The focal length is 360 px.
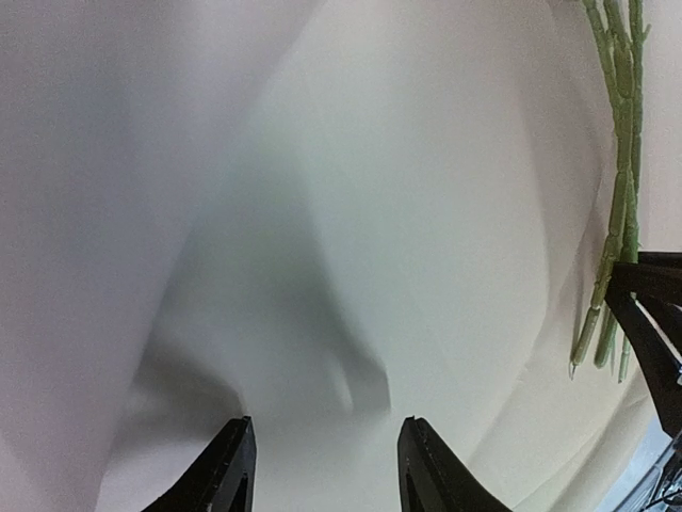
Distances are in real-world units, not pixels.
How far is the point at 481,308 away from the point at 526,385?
52mm

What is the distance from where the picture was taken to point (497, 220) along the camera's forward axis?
0.108 meters

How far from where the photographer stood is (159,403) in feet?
0.275

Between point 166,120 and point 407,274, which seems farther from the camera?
point 407,274

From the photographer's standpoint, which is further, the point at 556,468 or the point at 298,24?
the point at 556,468

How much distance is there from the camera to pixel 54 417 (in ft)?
0.243

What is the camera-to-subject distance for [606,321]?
143 mm

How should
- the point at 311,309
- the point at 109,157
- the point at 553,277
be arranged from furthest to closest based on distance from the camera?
1. the point at 553,277
2. the point at 311,309
3. the point at 109,157

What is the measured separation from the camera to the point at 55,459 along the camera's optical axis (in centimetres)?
7.5

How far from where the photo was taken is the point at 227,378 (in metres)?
0.089

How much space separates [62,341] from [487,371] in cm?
13.5

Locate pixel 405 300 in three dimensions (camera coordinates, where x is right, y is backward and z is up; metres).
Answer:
(0.021, -0.102, -0.015)

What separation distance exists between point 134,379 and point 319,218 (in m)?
0.064

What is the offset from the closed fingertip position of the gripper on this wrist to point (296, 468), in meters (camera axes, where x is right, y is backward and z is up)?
(-0.011, -0.006, -0.017)

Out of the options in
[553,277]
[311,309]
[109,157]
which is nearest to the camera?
[109,157]

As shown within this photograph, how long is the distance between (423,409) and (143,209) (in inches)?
4.08

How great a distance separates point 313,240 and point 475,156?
56 millimetres

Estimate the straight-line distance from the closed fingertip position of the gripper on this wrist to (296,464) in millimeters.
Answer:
20

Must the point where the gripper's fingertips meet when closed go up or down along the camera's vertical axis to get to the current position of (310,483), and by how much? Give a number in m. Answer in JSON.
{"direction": "down", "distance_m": 0.026}

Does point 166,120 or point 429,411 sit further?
point 429,411

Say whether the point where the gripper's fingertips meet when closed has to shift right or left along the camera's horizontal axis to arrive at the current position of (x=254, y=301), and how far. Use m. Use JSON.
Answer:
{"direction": "left", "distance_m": 0.020}

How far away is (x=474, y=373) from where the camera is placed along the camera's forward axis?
0.117 metres

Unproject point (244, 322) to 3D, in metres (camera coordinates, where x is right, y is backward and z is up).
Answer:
(-0.022, -0.088, -0.018)

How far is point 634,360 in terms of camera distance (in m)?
0.170

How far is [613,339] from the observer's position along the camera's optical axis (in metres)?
0.150

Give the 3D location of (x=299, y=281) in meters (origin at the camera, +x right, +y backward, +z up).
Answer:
(-0.008, -0.091, -0.008)

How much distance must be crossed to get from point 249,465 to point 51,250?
76mm
